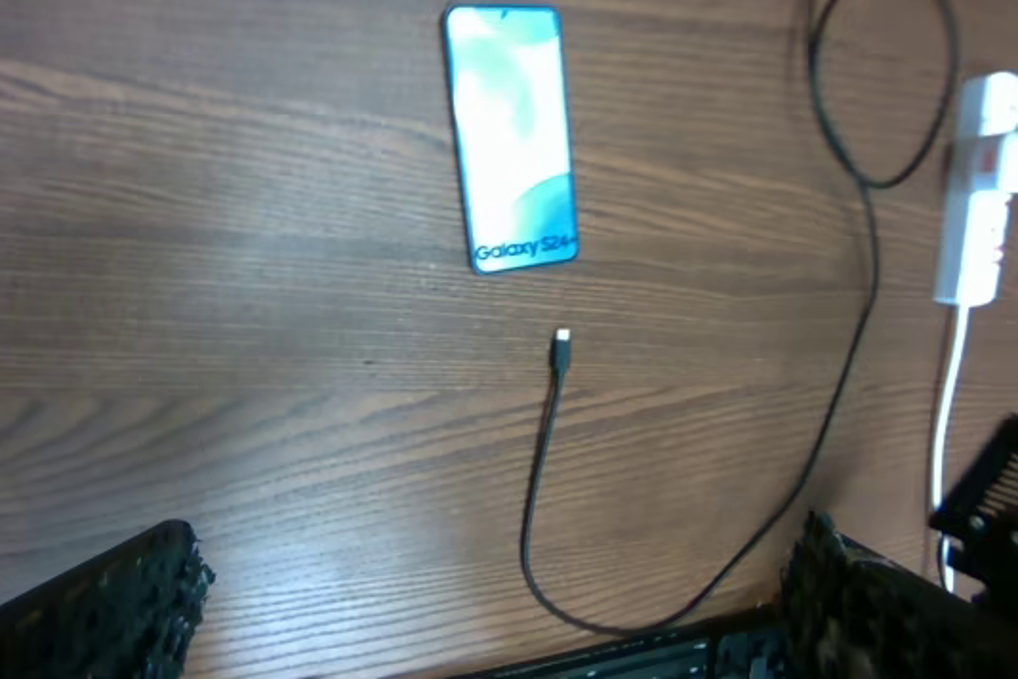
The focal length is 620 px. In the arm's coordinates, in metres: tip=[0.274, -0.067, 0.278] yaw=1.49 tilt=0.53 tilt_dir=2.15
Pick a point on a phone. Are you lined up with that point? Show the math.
Phone: pixel (500, 37)
Going straight down, the gripper lands at: (291, 332)
Gap right in the picture ≈ 0.123 m
Gap up in the picture ≈ 0.173 m
Picture right, in the arm's axes = (cos(yaw), sin(yaw)) = (cos(1.49), sin(1.49)) = (0.081, 0.997)
Picture up, in the arm's axes = (-sin(yaw), cos(yaw)) = (-0.997, 0.081)
Move = gap right × picture right + gap up × picture up = 0.123 × (0.081, 0.997) + 0.173 × (-0.997, 0.081) = (-0.163, 0.137) m
Goal = tip + move = (0.274, -0.067) + (-0.163, 0.137) = (0.111, 0.070) m
Distance to move = √((-0.163)² + 0.137²) = 0.213 m
Lined up (within 0.02 m)? 0.213 ≥ 0.02, so no
